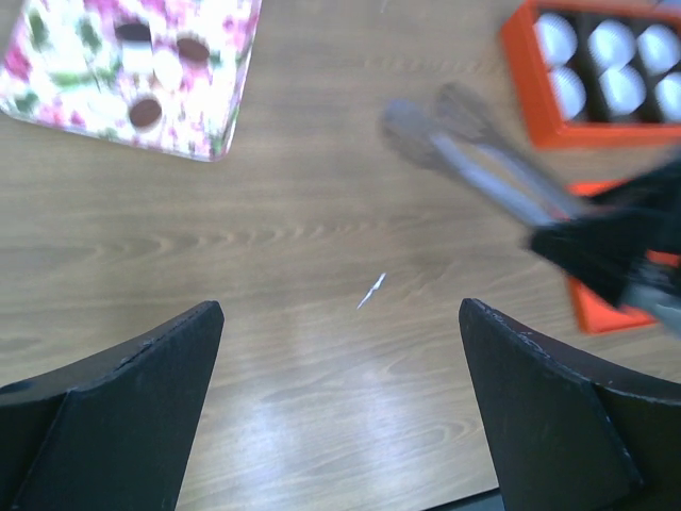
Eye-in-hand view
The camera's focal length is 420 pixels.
whats closer to the camera the white paper cup at x=623, y=85 or the floral tray
A) the floral tray B) the white paper cup
A
The brown chocolate at x=145, y=112 — how wide is it in reality?
A) 0.033 m B) 0.053 m
A
Report the point-to-point distance between the orange box at x=549, y=132 and the white paper cup at x=623, y=85.
A) 0.182 m B) 0.362 m
A
how far away is the orange box at x=549, y=132 from the camera in this shot
A) 0.783 m B) 1.157 m C) 1.710 m D) 0.530 m
D
